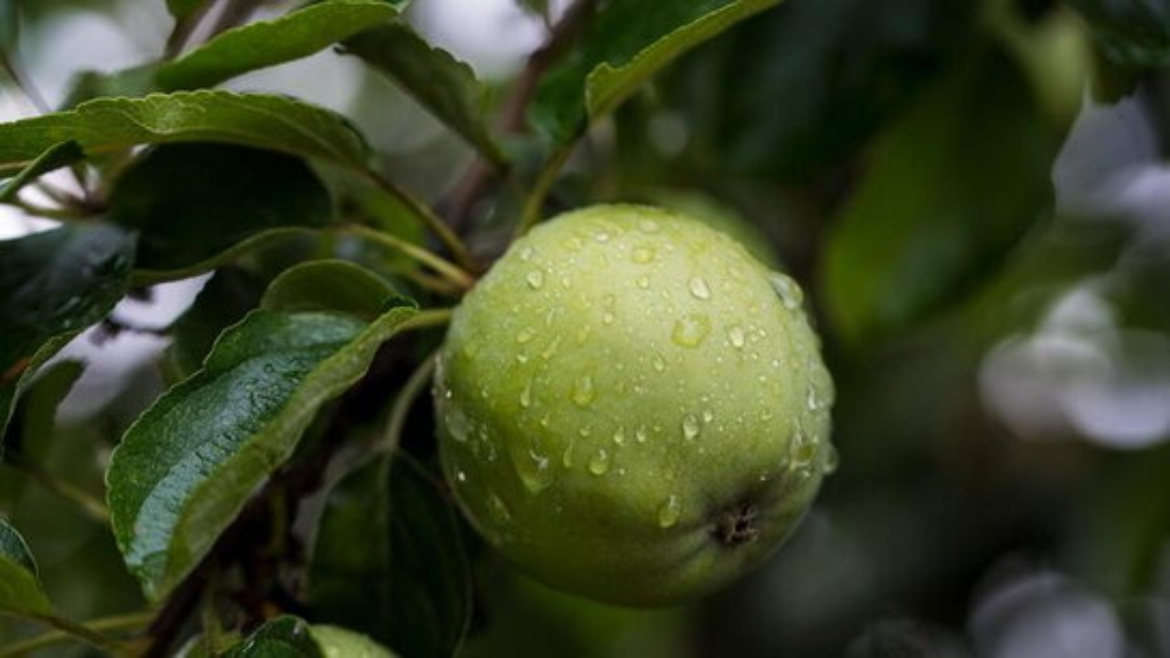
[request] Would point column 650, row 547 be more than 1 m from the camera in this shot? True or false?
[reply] false
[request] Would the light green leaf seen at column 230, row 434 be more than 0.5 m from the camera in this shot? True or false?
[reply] false
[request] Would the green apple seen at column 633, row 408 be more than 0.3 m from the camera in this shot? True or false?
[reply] true
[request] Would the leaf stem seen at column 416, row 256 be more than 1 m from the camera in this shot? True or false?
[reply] false
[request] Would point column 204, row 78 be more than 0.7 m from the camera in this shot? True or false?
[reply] false
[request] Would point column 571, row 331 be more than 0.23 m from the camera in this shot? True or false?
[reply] true
